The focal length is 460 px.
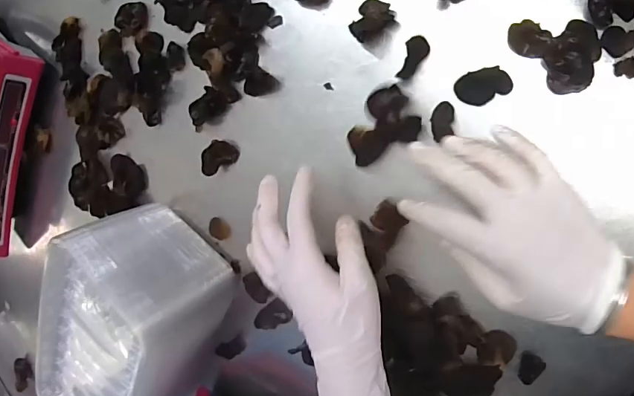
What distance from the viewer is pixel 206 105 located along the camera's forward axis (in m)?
0.416

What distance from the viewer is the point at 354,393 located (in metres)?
0.300

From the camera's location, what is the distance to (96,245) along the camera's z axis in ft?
1.146

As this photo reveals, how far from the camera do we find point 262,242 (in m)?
0.349

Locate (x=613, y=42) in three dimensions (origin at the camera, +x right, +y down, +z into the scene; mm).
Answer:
(221, -132, 289)

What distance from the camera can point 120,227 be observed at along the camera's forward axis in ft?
1.239

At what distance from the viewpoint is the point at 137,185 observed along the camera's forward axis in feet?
1.565

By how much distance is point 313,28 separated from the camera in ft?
1.264

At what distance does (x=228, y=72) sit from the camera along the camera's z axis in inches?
15.81

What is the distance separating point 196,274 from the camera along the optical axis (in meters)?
0.395
